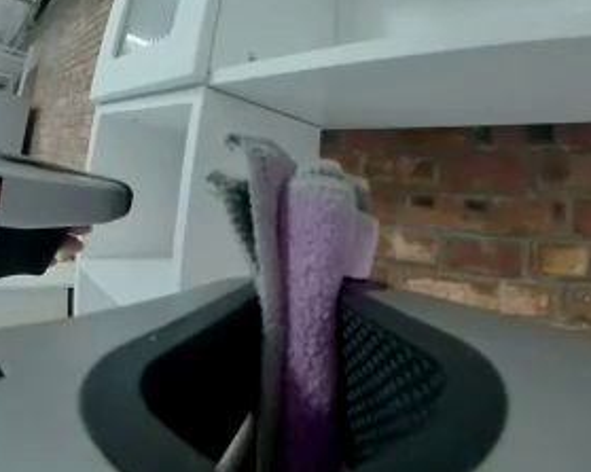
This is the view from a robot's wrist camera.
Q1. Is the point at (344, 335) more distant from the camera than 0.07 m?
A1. Yes

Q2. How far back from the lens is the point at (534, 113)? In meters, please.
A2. 0.282 m

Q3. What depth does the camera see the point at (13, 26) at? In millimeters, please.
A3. 2476 mm

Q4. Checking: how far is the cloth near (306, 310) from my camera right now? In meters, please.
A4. 0.100 m

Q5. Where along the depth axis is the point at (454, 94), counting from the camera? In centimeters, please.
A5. 24.2 cm

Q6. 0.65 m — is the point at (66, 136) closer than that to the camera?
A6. No

